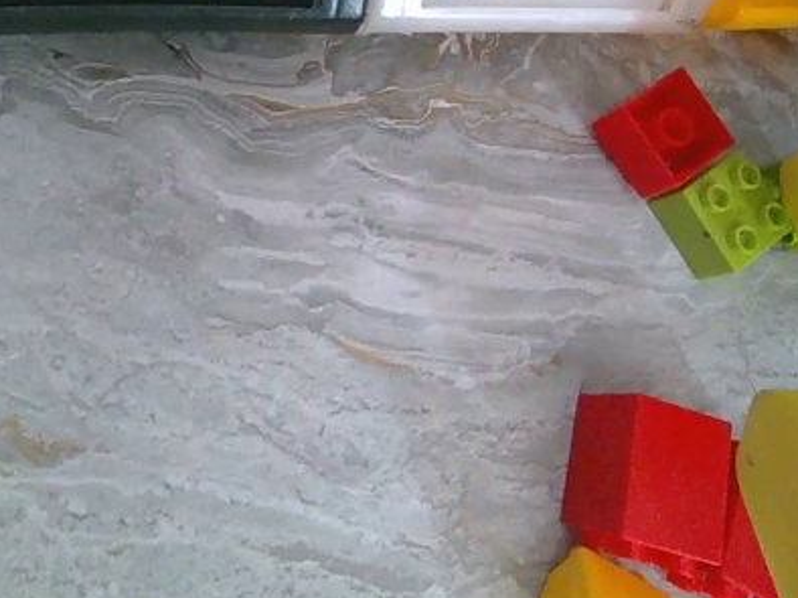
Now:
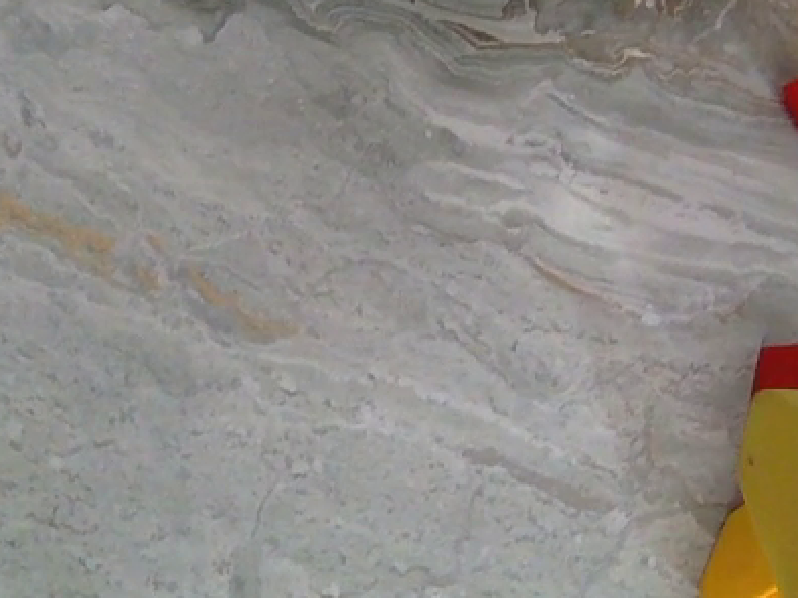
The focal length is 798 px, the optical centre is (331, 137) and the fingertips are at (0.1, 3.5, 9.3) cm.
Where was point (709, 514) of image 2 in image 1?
[530, 575]
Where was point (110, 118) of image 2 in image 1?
out of view
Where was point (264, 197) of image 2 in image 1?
[43, 310]
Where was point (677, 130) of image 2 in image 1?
[487, 180]
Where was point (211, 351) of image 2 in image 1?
out of view
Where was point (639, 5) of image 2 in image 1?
[443, 52]
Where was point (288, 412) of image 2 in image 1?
[79, 537]
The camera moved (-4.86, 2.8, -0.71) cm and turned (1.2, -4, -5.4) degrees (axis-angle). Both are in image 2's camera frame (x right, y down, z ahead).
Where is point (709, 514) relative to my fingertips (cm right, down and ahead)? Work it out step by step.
Match in image 1: (530, 575)
Lens distortion: small
Corrected for the turn = (530, 575) rotated by (-1.2, 4, 5.4) degrees = (548, 625)
Disparity in x = 548 − 709 = -161 px
Pixels from centre = 548 − 331 = 217 px
Depth = (focal length × move right − pixels from centre × move ahead) ÷ disparity = (798 × (-4.86) − 217 × (-0.71)) ÷ (-161) = (-3878.28 − (-154.07)) ÷ (-161) = -3724.21 ÷ (-161) = 23.1 cm
Right of the camera ≈ 11.1 cm
Down from the camera ≈ 11.1 cm
From the fingertips = (right, down, depth) − fingertips = (11.1, 11.1, 23.1) − (0.1, 3.5, 9.3) = (11.0, 7.6, 13.8) cm
Between the fingers? no
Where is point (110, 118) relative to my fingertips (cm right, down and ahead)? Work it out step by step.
Match in image 1: out of view, so can't triangulate
Depth by eye ≈ 22.5 cm
Right of the camera = (x − centre x) × depth ÷ focal length = (110 − 331) × 22.5 ÷ 798 = -6.2 cm
Down from the camera = (y − centre y) × depth ÷ focal length = (118 − 137) × 22.5 ÷ 798 = -0.5 cm
From the fingertips = (right, down, depth) − fingertips = (-6.2, -0.5, 22.5) − (0.1, 3.5, 9.3) = (-6.3, -4.0, 13.2) cm
Between the fingers? no
